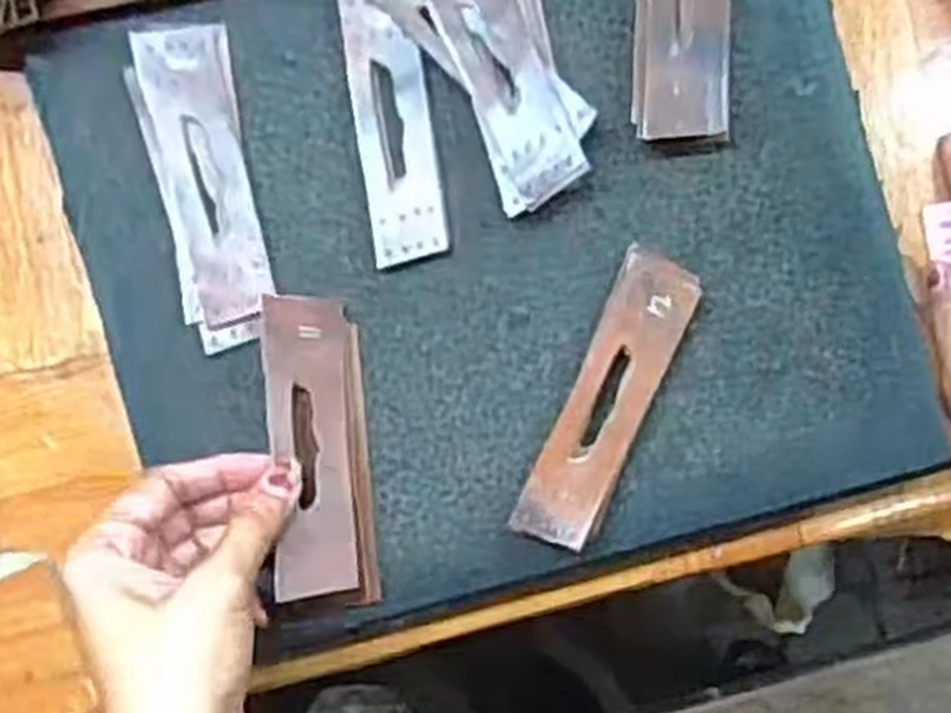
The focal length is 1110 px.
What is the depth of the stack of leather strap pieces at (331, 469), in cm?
46.9
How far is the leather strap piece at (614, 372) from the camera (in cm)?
47.4
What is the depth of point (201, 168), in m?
0.47
